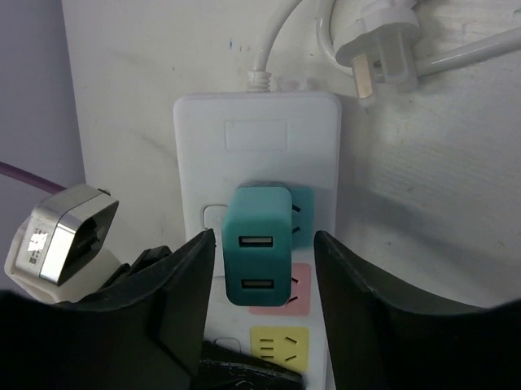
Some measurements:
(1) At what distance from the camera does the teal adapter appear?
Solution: 113 mm
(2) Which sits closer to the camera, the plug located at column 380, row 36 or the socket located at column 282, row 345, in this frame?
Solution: the plug
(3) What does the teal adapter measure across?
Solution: 25 mm
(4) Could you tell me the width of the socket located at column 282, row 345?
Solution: 33 mm
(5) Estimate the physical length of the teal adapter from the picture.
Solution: 48 mm
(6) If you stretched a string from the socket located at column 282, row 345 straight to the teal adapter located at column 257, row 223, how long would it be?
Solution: 104 mm
